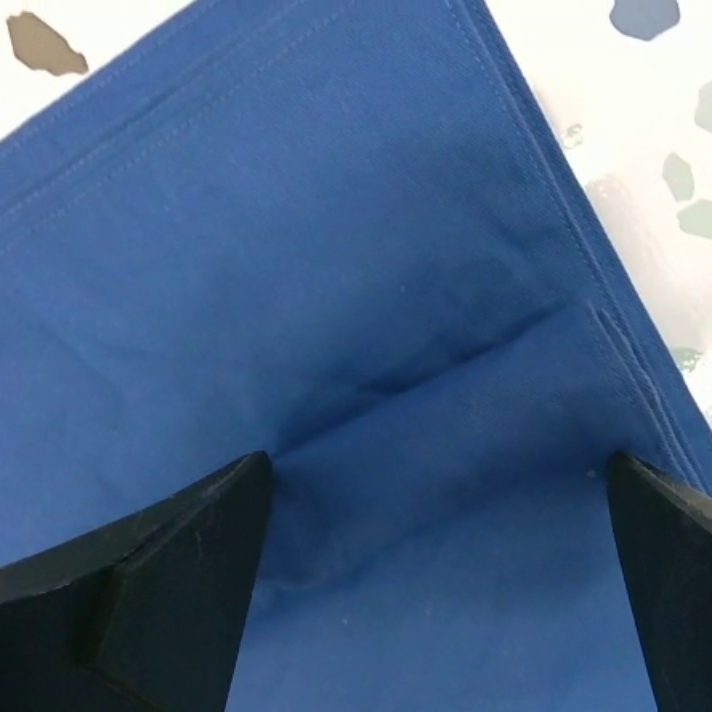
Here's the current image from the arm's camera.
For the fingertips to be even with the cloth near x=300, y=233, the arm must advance 4.7 centimeters.
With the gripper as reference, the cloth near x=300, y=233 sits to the left.
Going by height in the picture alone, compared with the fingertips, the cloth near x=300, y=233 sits higher.
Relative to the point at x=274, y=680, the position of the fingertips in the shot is higher.
